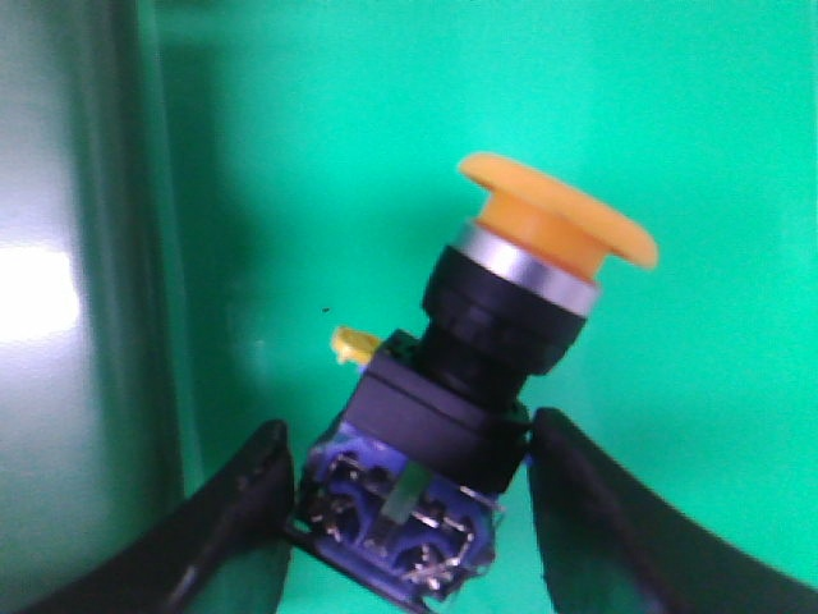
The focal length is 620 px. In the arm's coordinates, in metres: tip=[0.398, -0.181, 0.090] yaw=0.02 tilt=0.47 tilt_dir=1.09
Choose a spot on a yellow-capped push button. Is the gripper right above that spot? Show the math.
Yellow-capped push button: pixel (550, 218)
Where the gripper would land: (417, 463)
Offset right in the picture ~ 0.017 m
Offset up in the picture ~ 0.043 m
Picture right, in the arm's axes = (cos(yaw), sin(yaw)) = (cos(0.02), sin(0.02)) = (1.000, 0.020)
Picture up, in the arm's axes = (-sin(yaw), cos(yaw)) = (-0.020, 1.000)
Move = offset right * picture right + offset up * picture up = 0.017 * (1.000, 0.020) + 0.043 * (-0.020, 1.000) = (0.016, 0.043) m
Goal = tip + move = (0.398, -0.181) + (0.016, 0.043) = (0.414, -0.138) m
Distance to move = sqrt(0.016**2 + 0.043**2) = 0.046 m
Lined up (within 0.02 m)? 0.046 >= 0.02, so no
